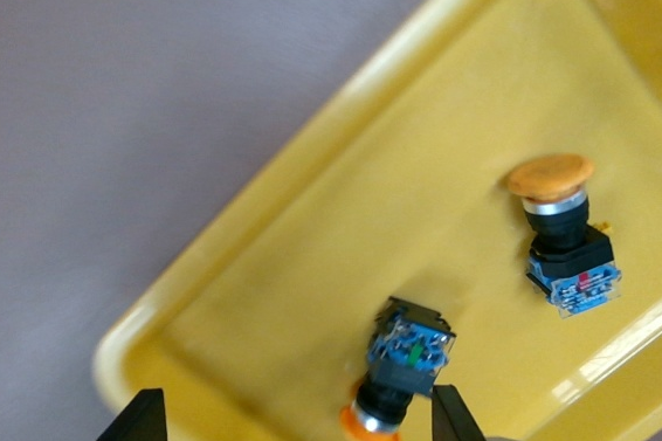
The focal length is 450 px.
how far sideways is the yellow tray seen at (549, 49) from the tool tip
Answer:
0.118 meters right
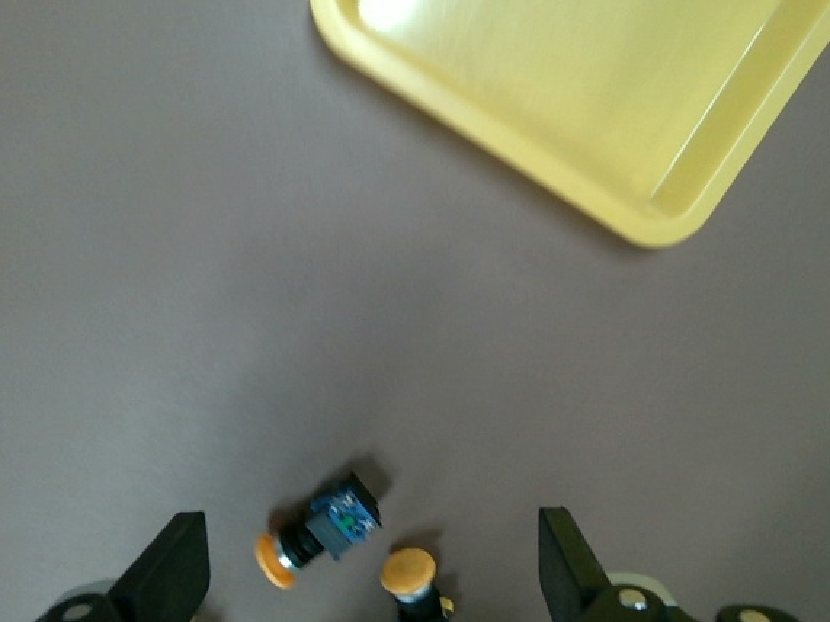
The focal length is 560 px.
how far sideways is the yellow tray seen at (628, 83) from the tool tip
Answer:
0.144 meters right
